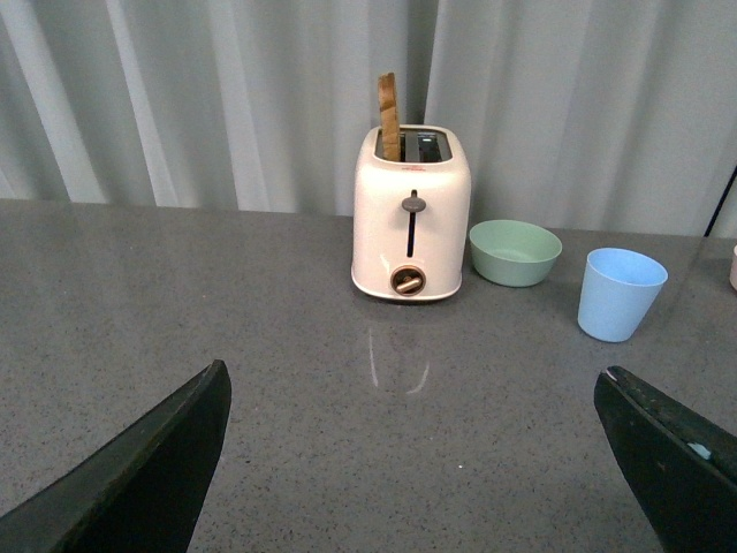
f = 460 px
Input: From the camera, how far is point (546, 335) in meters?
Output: 0.512
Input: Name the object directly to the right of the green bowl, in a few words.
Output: A light blue cup
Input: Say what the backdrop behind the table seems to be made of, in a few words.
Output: Pale grey fabric
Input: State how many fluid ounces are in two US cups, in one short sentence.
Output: Two US cups hold 16 US fluid ounces.
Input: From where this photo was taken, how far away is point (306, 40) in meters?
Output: 0.655
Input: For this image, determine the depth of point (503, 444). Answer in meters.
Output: 0.384
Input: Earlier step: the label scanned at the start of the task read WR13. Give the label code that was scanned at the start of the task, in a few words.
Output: WR13
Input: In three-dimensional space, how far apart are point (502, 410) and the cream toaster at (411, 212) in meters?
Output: 0.212
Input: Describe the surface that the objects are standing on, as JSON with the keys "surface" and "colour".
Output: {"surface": "speckled tabletop", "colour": "dark grey"}
